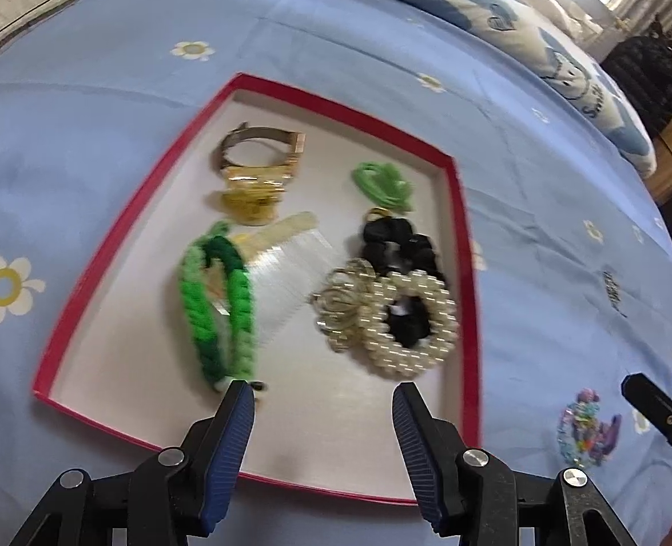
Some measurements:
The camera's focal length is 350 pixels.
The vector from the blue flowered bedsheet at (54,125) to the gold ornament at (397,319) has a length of 300 mm.
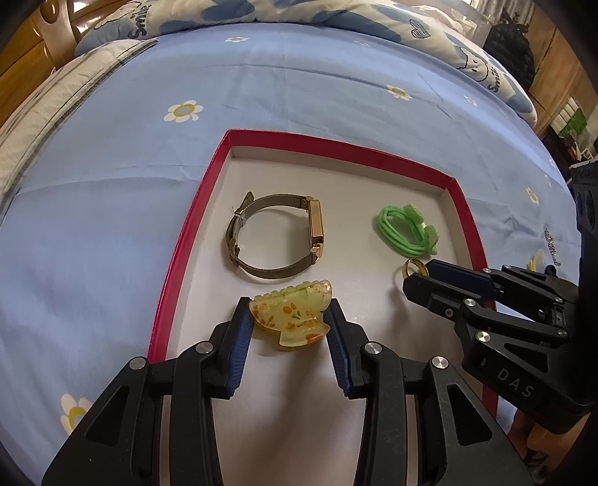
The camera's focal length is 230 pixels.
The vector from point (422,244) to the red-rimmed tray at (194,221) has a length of 159 mm.
